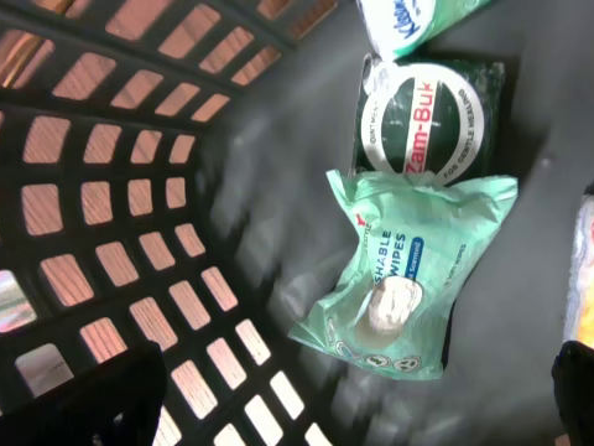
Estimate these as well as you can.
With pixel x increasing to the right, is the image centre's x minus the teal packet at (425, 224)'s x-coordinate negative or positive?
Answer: Negative
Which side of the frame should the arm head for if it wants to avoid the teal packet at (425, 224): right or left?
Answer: Left
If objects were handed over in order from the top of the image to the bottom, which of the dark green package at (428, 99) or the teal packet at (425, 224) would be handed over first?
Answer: The dark green package
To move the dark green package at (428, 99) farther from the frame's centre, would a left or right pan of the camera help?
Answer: Left
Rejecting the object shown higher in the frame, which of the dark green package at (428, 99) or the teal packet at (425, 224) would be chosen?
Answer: The teal packet
